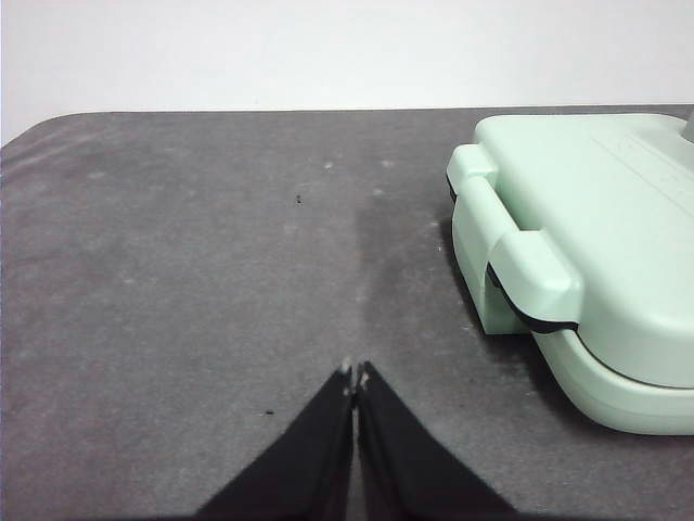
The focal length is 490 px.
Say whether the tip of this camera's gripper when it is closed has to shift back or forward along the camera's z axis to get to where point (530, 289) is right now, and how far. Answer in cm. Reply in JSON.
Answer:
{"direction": "forward", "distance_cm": 10.3}

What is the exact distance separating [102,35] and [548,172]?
59.7 centimetres

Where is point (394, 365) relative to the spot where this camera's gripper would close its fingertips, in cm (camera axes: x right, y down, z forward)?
(2.2, 3.1, 16.3)

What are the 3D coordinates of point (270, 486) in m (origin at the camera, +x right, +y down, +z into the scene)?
(-0.012, 0.033, 0.072)

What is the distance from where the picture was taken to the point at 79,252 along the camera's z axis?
38.7 centimetres

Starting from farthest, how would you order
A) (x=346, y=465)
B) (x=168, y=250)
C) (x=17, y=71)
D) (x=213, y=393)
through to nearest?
(x=17, y=71) > (x=168, y=250) > (x=213, y=393) > (x=346, y=465)

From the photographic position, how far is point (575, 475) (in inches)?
8.93

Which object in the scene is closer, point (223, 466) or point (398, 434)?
point (398, 434)

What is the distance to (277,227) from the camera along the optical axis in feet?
1.374

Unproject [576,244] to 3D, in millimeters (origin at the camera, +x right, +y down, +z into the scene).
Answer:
(103, -8, 231)

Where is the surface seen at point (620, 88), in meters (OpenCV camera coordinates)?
(0.379, -0.247, 0.708)

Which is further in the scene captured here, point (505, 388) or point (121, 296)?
point (121, 296)

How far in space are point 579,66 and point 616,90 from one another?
0.232ft

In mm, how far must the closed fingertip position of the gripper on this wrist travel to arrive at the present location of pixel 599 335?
131

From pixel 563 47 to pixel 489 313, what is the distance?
53.8cm

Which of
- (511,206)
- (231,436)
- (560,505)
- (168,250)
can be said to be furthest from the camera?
(168,250)

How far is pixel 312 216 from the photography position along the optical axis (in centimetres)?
43.5

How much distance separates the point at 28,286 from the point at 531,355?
0.344m

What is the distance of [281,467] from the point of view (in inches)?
3.03

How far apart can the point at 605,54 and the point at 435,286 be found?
1.746 feet

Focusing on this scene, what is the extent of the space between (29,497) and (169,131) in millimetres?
489

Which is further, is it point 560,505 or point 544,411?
point 544,411

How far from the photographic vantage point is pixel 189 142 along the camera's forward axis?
58.9cm

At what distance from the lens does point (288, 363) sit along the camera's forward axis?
28.8 cm

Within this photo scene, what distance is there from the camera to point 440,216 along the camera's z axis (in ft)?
1.423

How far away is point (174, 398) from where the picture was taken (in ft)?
0.874

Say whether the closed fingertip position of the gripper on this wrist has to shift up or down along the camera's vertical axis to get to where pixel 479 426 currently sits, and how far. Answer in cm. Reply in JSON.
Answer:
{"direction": "down", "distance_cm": 5.4}
